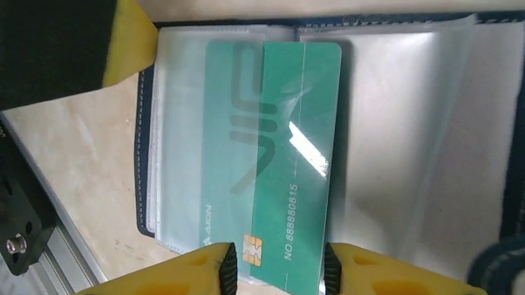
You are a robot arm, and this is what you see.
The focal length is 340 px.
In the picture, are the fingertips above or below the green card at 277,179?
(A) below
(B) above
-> (A)
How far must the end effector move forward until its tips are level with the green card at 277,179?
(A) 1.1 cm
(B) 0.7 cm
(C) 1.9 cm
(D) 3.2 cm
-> (D)
